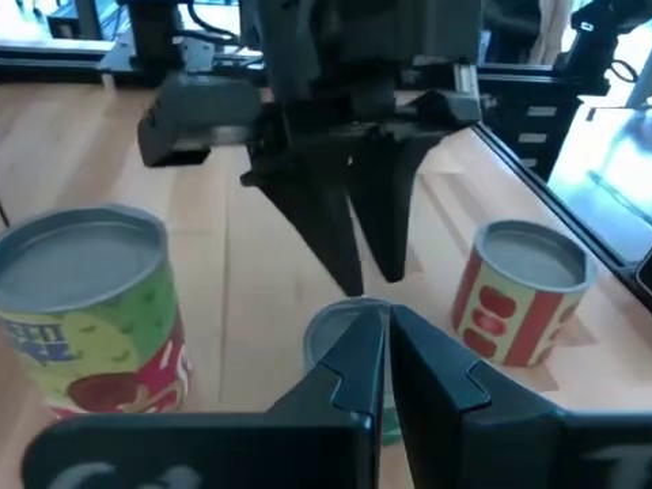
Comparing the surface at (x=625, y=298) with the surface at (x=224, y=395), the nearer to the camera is the surface at (x=224, y=395).
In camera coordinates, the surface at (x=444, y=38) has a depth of 16.3 cm.
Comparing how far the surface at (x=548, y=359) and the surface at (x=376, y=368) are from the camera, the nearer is the surface at (x=376, y=368).
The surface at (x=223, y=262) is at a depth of 29.3 cm.
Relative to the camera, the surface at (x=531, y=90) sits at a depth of 60.8 cm.
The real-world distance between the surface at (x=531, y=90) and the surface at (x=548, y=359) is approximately 48.9 cm.
